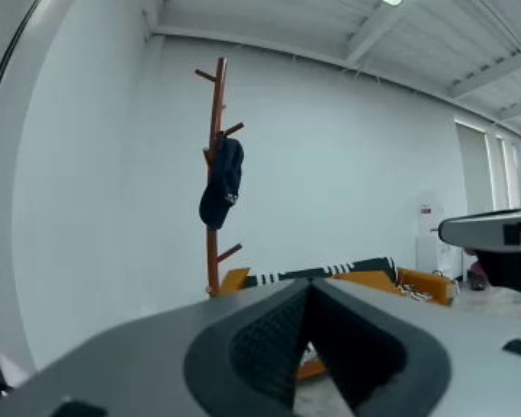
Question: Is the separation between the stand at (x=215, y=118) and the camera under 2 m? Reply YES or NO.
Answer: YES

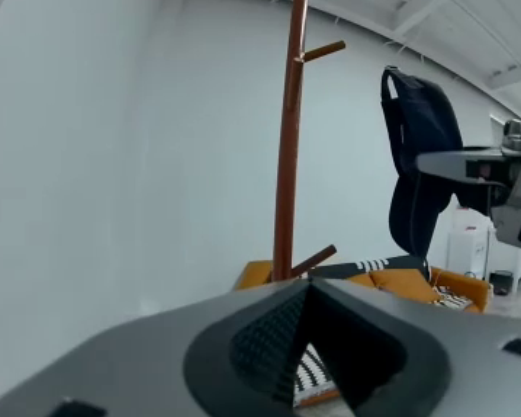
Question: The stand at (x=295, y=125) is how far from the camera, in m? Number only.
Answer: 0.34

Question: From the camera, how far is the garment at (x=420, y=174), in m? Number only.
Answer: 0.23

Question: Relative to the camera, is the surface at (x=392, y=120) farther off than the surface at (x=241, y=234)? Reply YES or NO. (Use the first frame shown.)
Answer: YES

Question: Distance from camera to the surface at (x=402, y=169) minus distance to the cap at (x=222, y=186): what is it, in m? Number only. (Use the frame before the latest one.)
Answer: 1.39

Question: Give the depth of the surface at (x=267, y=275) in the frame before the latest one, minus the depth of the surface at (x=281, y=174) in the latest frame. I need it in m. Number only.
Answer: 1.40

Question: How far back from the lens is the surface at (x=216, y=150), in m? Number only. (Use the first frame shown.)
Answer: 0.65

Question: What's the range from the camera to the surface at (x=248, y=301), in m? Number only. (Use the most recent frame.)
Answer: 0.09

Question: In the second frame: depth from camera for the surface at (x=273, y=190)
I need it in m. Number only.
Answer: 1.41

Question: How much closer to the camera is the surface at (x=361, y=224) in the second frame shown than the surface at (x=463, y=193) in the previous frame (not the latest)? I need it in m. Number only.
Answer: 0.72

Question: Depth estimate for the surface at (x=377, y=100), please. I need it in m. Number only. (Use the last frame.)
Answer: 1.48

